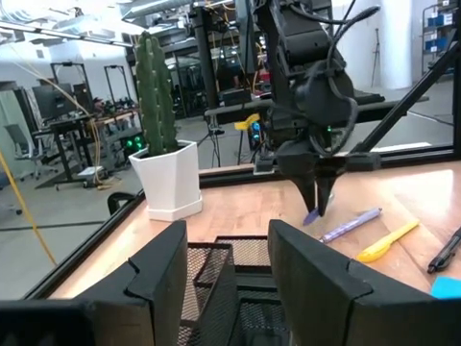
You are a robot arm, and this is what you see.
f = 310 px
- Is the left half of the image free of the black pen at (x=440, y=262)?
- Yes.
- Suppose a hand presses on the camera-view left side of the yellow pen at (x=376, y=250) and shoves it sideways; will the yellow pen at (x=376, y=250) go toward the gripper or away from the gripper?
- Away from the gripper.
